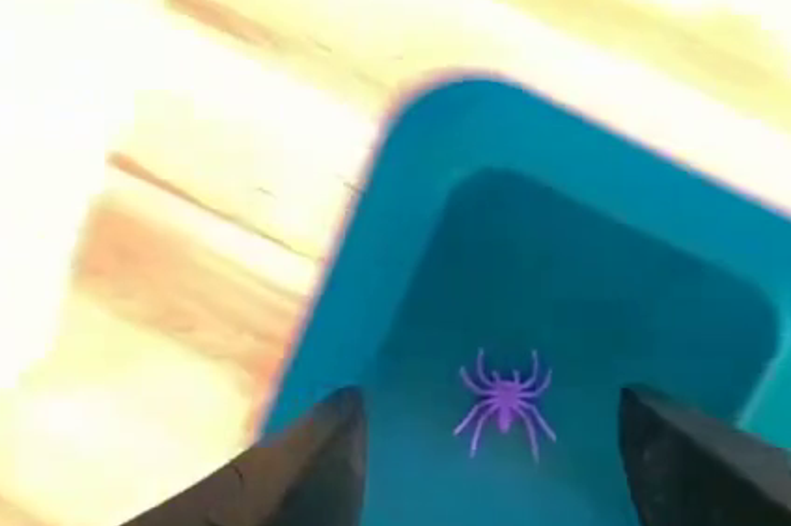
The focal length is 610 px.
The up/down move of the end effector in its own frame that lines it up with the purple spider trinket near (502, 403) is 3.7 cm down.
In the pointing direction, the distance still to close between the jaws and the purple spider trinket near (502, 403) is 6.7 cm.
